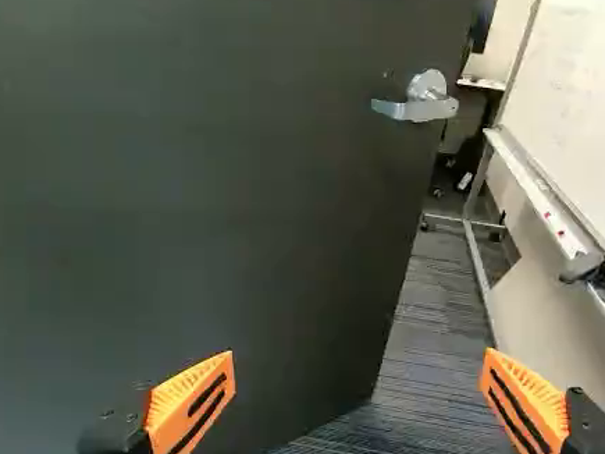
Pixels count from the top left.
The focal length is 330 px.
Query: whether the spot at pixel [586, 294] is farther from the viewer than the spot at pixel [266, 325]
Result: yep
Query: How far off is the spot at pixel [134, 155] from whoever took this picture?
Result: 472 millimeters
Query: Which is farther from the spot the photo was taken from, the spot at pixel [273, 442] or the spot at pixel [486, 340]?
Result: the spot at pixel [486, 340]
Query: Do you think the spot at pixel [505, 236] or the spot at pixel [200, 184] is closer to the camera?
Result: the spot at pixel [200, 184]
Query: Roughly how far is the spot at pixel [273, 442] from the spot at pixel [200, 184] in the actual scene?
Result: 838 millimeters
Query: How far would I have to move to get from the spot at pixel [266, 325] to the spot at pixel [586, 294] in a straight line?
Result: 986 millimeters
